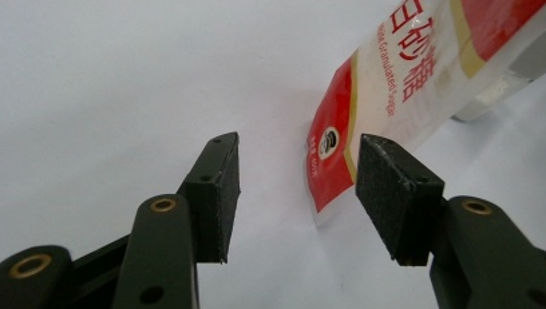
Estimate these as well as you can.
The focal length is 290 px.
Estimate how far from the lens the spot at (414, 80) is. Use millimeters.
It's 136mm away.
Estimate how far from the lens the spot at (315, 39) is. Use millimeters.
It's 297mm away.
Estimate how far from the lens the spot at (427, 7) is. Use millimeters.
It's 146mm away.
Estimate how far from the lens the spot at (8, 8) is. Use millimeters.
It's 215mm away.
Estimate how far from the lens the spot at (510, 8) is. Use millimeters.
It's 81mm away.
